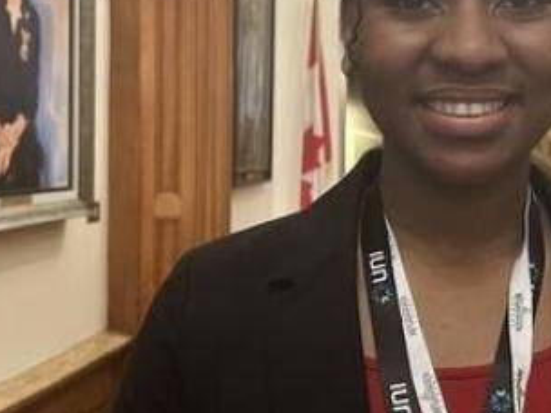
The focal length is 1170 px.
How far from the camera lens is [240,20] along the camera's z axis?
5.04m

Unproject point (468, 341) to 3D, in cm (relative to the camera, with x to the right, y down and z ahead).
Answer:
(18, 13, 110)

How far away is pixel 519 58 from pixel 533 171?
22 cm

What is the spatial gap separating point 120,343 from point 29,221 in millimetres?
839

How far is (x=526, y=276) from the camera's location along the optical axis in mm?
1127

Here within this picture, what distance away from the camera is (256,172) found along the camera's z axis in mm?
5517

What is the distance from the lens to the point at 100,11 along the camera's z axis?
11.7ft

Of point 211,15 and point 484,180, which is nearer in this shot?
point 484,180

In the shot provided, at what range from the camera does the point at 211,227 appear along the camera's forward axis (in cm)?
462

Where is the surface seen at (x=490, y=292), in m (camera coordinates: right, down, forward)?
(0.21, 0.08, 1.12)

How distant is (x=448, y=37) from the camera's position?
101 cm

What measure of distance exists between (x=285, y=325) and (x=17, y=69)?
1861 millimetres

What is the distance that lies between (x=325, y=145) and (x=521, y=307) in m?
5.15

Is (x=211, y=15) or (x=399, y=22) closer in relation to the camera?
(x=399, y=22)

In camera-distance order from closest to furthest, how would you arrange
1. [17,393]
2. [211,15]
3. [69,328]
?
1. [17,393]
2. [69,328]
3. [211,15]

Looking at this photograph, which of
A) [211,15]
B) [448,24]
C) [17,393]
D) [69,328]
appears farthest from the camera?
[211,15]

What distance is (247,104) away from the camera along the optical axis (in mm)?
5266

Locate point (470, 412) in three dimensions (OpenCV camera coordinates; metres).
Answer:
(0.18, 0.19, 1.06)

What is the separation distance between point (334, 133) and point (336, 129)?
0.13 ft

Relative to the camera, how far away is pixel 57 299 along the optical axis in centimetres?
326

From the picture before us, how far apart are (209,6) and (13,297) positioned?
6.66 feet

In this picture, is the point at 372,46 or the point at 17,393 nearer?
the point at 372,46

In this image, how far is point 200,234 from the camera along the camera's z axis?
15.0ft
